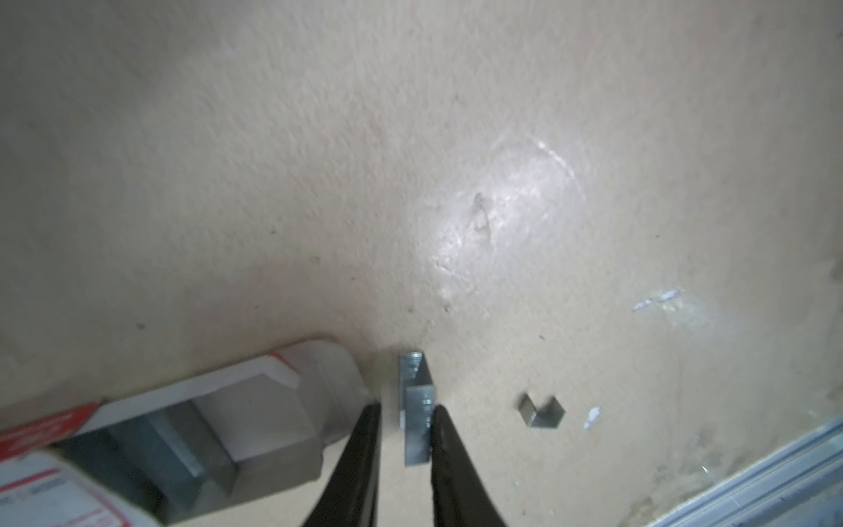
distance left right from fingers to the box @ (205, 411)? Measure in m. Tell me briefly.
Around 0.055 meters left.
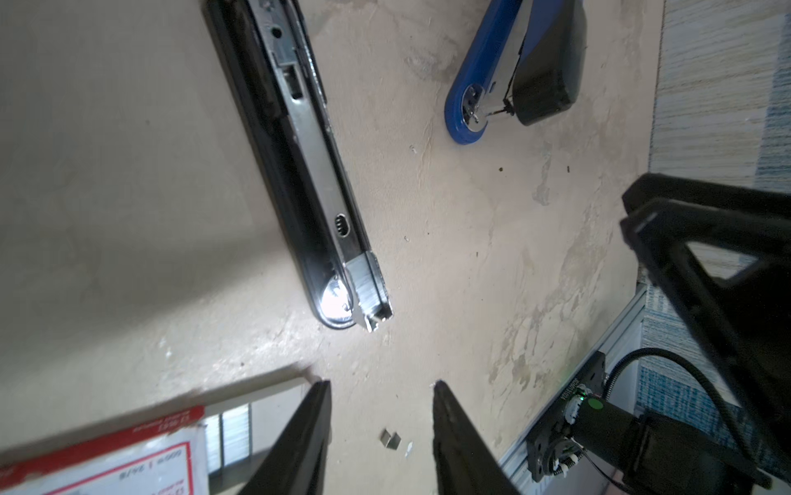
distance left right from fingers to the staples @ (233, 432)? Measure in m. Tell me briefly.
Around 0.068 meters left.
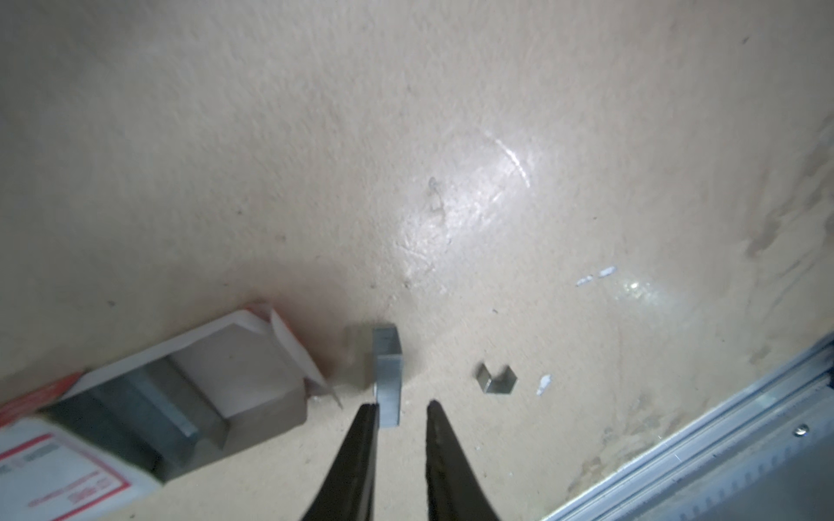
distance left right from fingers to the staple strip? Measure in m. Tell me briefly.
Around 0.003 meters left.
